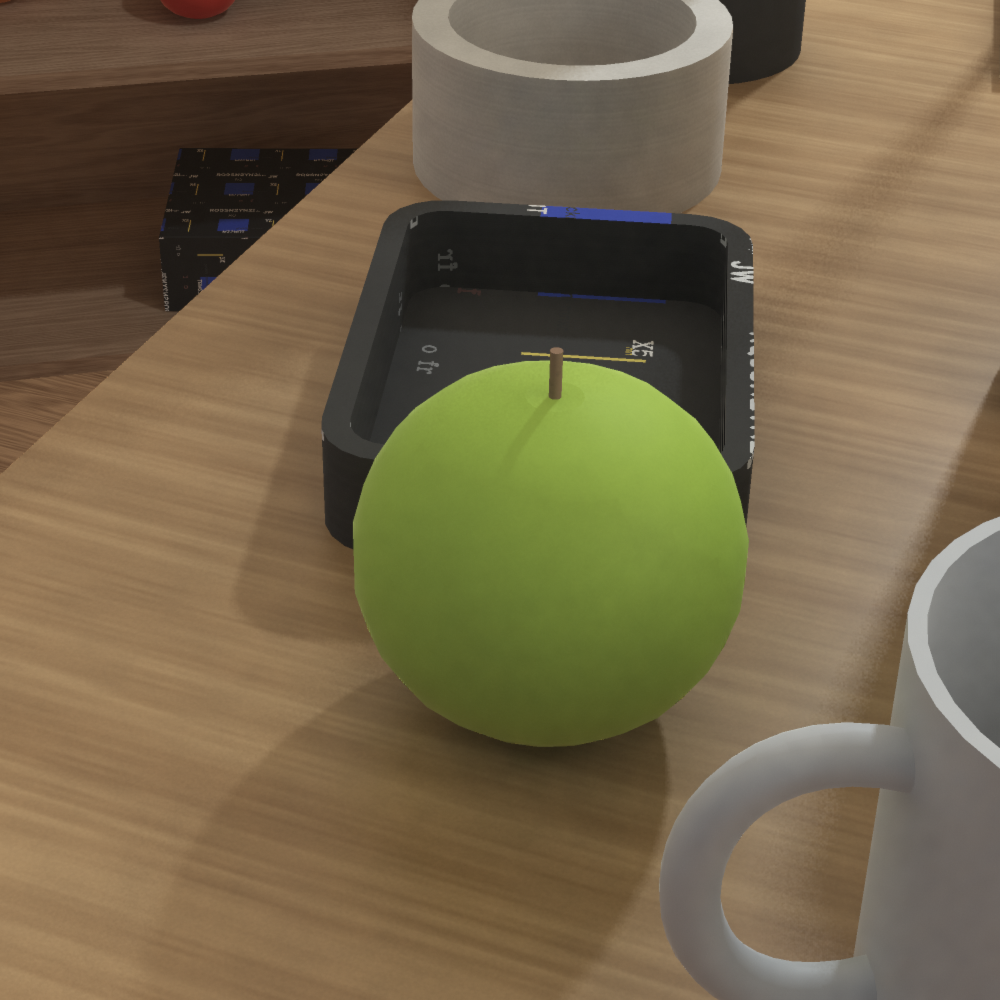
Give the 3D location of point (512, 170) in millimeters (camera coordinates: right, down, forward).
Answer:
(4, -97, 617)

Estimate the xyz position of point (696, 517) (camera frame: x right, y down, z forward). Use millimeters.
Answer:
(37, 3, 396)

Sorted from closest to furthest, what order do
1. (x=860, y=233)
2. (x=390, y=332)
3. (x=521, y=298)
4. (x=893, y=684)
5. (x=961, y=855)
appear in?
(x=961, y=855), (x=893, y=684), (x=390, y=332), (x=521, y=298), (x=860, y=233)

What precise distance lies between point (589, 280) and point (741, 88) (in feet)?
0.544

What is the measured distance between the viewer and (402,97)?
2.170 metres

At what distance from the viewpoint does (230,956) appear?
0.381 metres

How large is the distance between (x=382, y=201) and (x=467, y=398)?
24.4 centimetres

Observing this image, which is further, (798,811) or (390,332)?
(390,332)

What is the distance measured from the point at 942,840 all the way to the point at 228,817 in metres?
0.156

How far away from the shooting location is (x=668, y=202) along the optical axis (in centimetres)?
63.0

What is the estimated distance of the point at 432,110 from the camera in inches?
24.74

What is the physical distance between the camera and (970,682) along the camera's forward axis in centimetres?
36.1

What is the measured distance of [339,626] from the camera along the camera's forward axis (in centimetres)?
46.3

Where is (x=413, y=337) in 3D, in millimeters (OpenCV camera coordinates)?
(-23, -44, 564)

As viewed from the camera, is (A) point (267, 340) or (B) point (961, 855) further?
(A) point (267, 340)

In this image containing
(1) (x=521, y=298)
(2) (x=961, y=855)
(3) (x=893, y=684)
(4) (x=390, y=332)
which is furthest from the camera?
(1) (x=521, y=298)

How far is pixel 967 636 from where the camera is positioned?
1.156ft

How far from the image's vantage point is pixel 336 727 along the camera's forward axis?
0.435 meters

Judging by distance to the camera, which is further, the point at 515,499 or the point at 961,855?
the point at 515,499

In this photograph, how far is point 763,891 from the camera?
1.303ft

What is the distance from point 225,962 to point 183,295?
1.621 metres

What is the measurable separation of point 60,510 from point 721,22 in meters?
0.266

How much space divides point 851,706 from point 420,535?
109 millimetres
